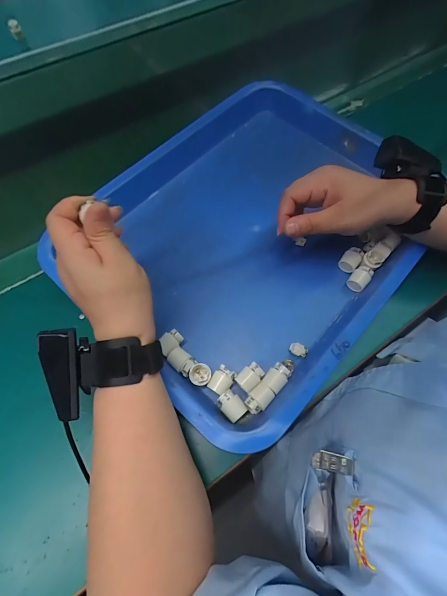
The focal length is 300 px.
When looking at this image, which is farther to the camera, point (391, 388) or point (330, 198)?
point (330, 198)

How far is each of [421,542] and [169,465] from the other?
0.529ft

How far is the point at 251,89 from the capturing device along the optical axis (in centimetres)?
47.1

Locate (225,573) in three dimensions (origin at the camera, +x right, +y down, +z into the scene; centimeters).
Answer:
(0.1, 19.0, 20.9)

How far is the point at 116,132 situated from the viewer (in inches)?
24.14

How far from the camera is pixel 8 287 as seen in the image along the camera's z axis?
0.367 metres

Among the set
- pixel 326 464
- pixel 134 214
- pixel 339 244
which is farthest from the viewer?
pixel 134 214

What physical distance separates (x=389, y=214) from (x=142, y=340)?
26.7 centimetres

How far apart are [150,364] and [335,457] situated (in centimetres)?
15.3

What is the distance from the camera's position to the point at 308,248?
1.237 ft

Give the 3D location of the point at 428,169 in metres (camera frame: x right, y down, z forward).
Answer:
(0.230, -0.144, 0.340)

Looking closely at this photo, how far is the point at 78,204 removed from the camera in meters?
0.246

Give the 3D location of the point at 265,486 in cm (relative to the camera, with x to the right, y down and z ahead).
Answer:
(5.8, 26.0, 41.8)

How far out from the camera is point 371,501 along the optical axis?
18.8 cm

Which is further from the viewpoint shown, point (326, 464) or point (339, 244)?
point (339, 244)

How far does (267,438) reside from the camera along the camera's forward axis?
0.261m

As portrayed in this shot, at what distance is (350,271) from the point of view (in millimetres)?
365

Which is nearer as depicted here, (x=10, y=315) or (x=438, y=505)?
(x=438, y=505)

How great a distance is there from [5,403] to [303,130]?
1.787 ft

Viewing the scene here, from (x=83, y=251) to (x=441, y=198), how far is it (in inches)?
13.14

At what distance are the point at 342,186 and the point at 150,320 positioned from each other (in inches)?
8.50

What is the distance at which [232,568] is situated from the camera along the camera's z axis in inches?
8.50

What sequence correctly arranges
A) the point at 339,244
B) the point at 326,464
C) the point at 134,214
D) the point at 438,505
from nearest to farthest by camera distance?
the point at 438,505
the point at 326,464
the point at 339,244
the point at 134,214
